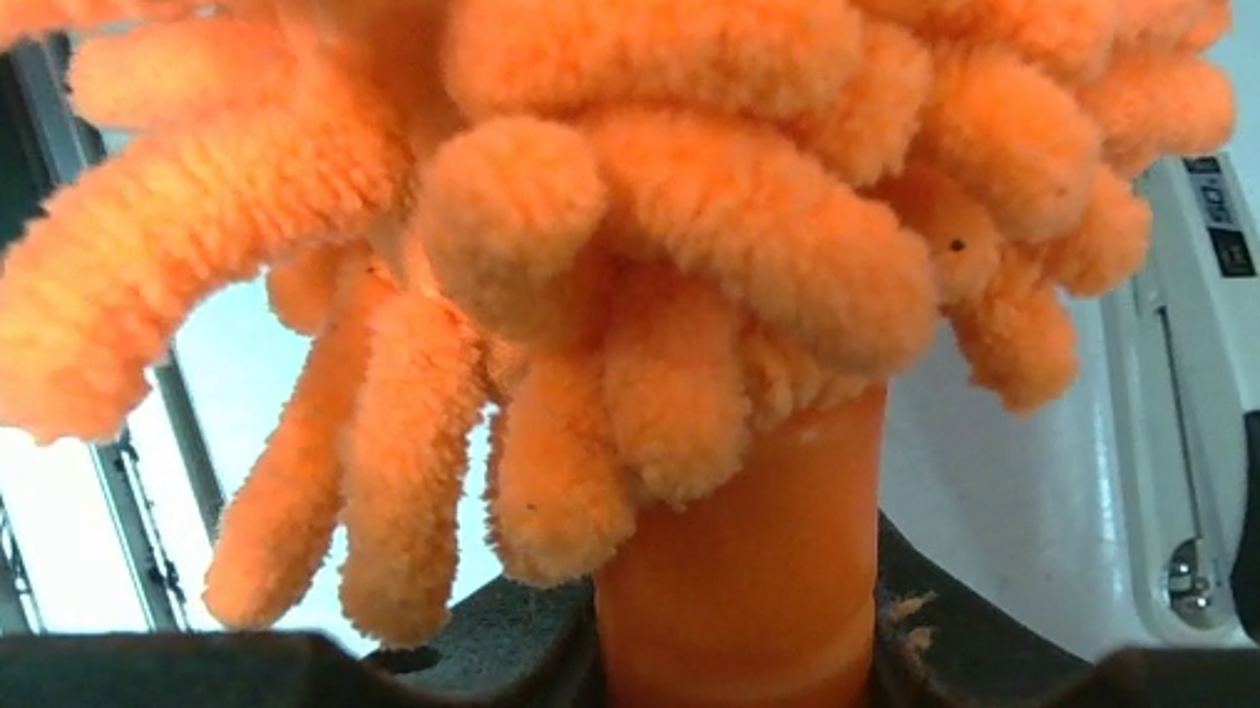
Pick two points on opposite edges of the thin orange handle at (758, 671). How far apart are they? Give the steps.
Real size ≈ 2.2 cm
Edges: (603, 663), (868, 677)
Apparent size = √((868 − 603)² + (677 − 663)²) = 265 px
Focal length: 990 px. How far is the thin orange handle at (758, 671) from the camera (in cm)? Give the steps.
Distance = focal length × real size / apparent size = 990 × 2.2 / 265 = 8.2 cm
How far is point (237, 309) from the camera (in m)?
0.250
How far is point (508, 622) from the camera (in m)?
0.085
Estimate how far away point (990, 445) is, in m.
0.299
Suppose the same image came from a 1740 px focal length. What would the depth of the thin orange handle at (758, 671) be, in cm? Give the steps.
Distance = focal length × real size / apparent size = 1740 × 2.2 / 265 = 14.4 cm
